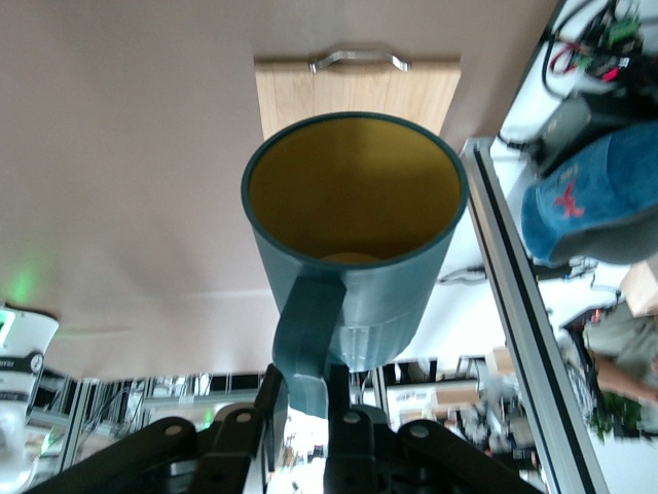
Q1. Could you estimate the x, y, z coordinates of the handle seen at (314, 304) relative to the camera? I'd like them in centimeters, and the axes are x right, y up, z backward.
A1. (-0.6, -1.6, -12.4)

Q2. In centimeters, what is the displacement from the camera's optical center to the cup? Use the axes x right, y up, z backward.
A2. (1.1, 2.7, -19.5)

